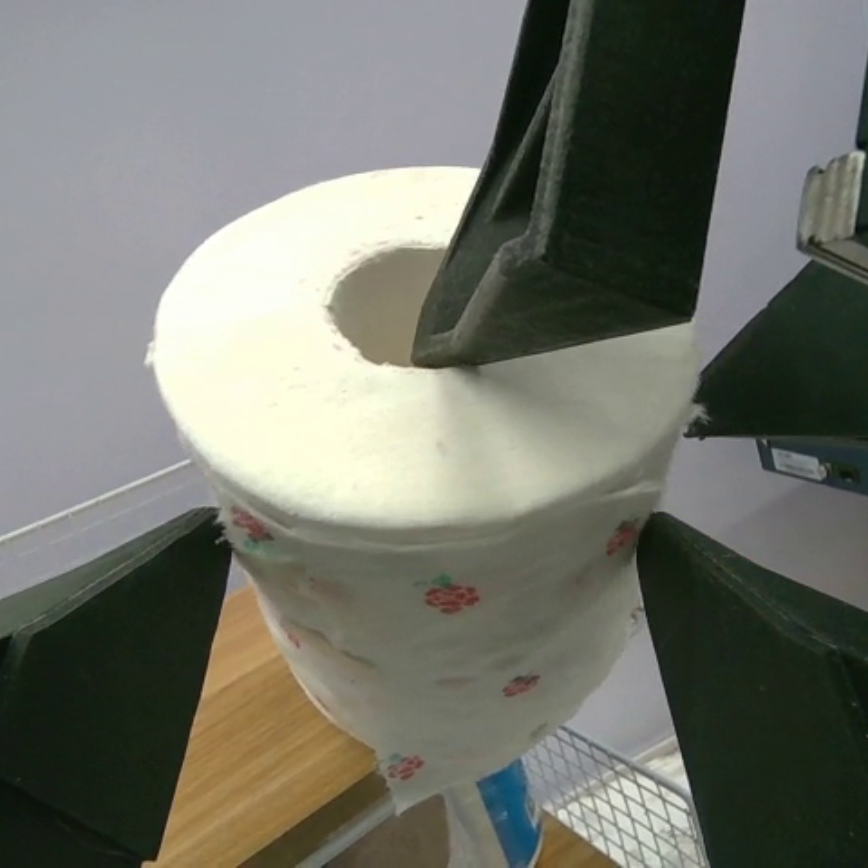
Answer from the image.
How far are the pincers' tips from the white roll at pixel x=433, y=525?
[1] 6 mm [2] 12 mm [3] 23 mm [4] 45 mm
[4]
